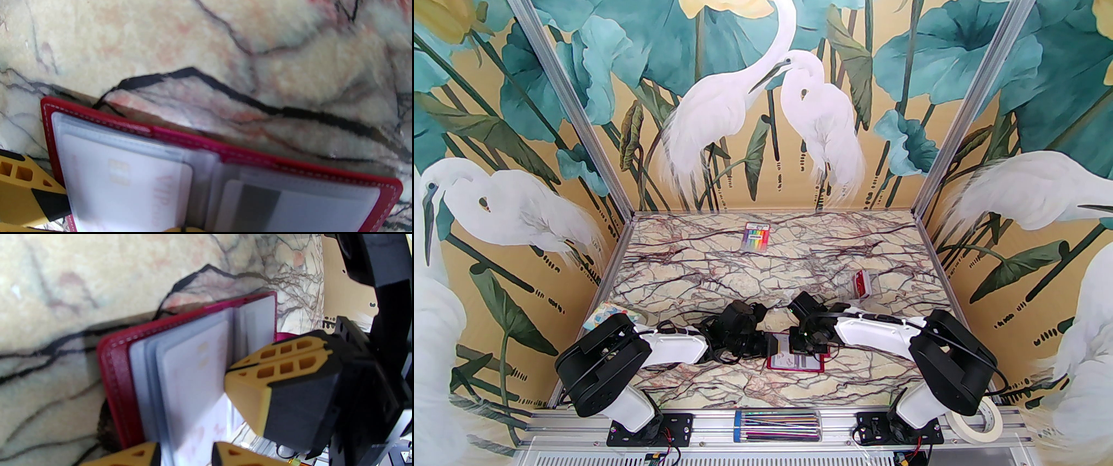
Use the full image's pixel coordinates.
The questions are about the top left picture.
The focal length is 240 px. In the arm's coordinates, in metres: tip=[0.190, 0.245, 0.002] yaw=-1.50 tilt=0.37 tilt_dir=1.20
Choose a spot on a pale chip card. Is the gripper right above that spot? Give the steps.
Pale chip card: pixel (129, 192)
Where the gripper would land: (192, 215)
Offset right in the picture ≈ -0.024 m
Offset up in the picture ≈ 0.012 m
Picture right, in the arm's axes = (cos(yaw), sin(yaw)) = (cos(-1.50), sin(-1.50)) = (0.071, -0.997)
Picture up, in the arm's axes = (-sin(yaw), cos(yaw)) = (0.997, 0.071)
Move = offset right * picture right + offset up * picture up = -0.024 * (0.071, -0.997) + 0.012 * (0.997, 0.071) = (0.010, 0.025) m
Goal = tip + move = (0.190, 0.245) + (0.010, 0.025) = (0.200, 0.270) m
Distance to move = sqrt(0.010^2 + 0.025^2) = 0.027 m
Lined up (within 0.02 m)? 0.027 >= 0.02, so no
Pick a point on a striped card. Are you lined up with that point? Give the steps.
Striped card: pixel (256, 211)
Where the gripper would land: (192, 215)
Offset right in the picture ≈ 0.025 m
Offset up in the picture ≈ 0.016 m
Picture right, in the arm's axes = (cos(yaw), sin(yaw)) = (cos(-1.50), sin(-1.50)) = (0.071, -0.997)
Picture up, in the arm's axes = (-sin(yaw), cos(yaw)) = (0.997, 0.071)
Move = offset right * picture right + offset up * picture up = 0.025 * (0.071, -0.997) + 0.016 * (0.997, 0.071) = (0.018, -0.024) m
Goal = tip + move = (0.190, 0.245) + (0.018, -0.024) = (0.208, 0.221) m
Distance to move = sqrt(0.018^2 + (-0.024)^2) = 0.030 m
Lined up (within 0.02 m)? 0.030 >= 0.02, so no
